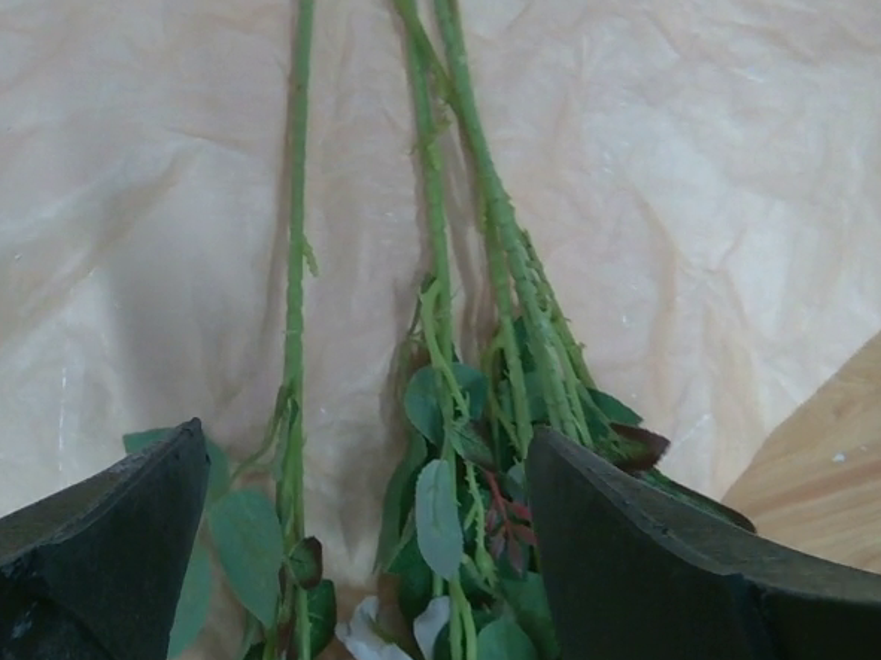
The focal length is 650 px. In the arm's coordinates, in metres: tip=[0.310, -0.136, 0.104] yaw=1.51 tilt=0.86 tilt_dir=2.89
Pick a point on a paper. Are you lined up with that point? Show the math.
Paper: at (6, 215)
Spot straight below the gripper: (311, 397)
Gap right in the image: about -0.098 m
Gap up in the image: about 0.058 m
Image right, in the arm's axes = (cos(yaw), sin(yaw)) = (cos(1.51), sin(1.51)) = (0.061, 0.998)
Image up, in the arm's axes = (-sin(yaw), cos(yaw)) = (-0.998, 0.061)
Move = gap right * image right + gap up * image up = -0.098 * (0.061, 0.998) + 0.058 * (-0.998, 0.061) = (-0.064, -0.094) m
Goal = tip + move = (0.310, -0.136) + (-0.064, -0.094) = (0.246, -0.230) m
Distance to move = sqrt((-0.064)^2 + (-0.094)^2) = 0.114 m
Lined up (within 0.02 m)? 0.114 >= 0.02, so no
